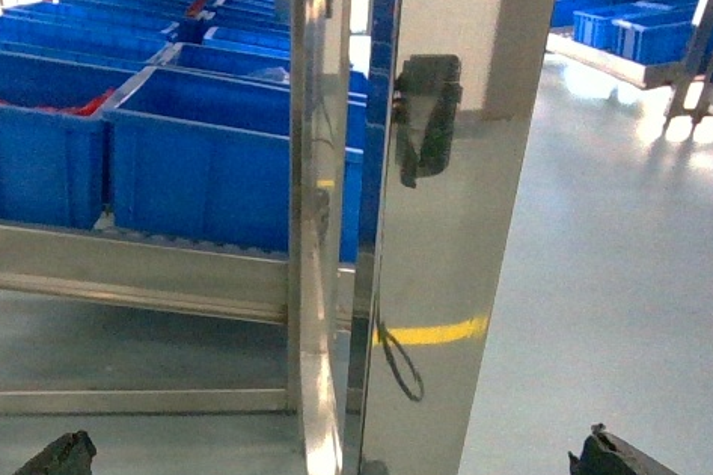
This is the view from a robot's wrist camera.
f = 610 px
the steel post near x=446, y=287 ahead of fingertips along the tool axis:
3.5 in
L/R offset from the fingertips to the steel post near x=446, y=287:
1.7 in right
